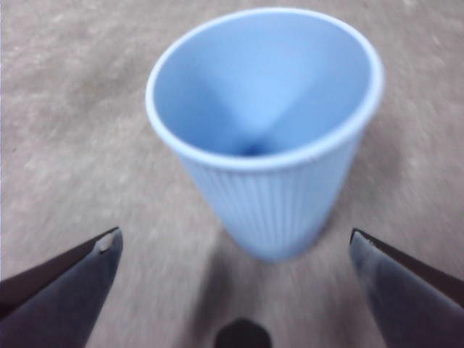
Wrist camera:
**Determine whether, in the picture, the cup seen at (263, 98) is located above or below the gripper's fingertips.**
Above.

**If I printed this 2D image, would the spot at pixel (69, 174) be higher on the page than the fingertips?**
Yes.

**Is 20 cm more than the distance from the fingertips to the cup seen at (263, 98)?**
Yes.

